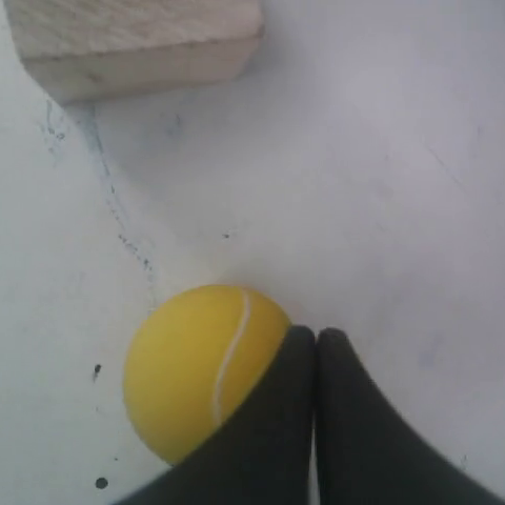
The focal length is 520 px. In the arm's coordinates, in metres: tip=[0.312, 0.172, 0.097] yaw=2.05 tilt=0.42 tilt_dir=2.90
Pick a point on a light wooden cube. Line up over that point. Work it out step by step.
Light wooden cube: at (89, 49)
Going straight down, the gripper lands at: (246, 299)
Offset right in the image ≈ -0.050 m
Offset up in the image ≈ 0.073 m
Image right, in the arm's axes = (cos(yaw), sin(yaw)) = (cos(2.05), sin(2.05)) = (-0.461, 0.887)
Image up, in the arm's axes = (-sin(yaw), cos(yaw)) = (-0.887, -0.461)
Move = offset right × image right + offset up × image up = -0.050 × (-0.461, 0.887) + 0.073 × (-0.887, -0.461) = (-0.042, -0.078) m
Goal = tip + move = (0.312, 0.172) + (-0.042, -0.078) = (0.270, 0.094) m
Distance to move = √((-0.042)² + (-0.078)²) = 0.089 m
Lined up before the move (within 0.02 m)? 0.089 ≥ 0.02, so no
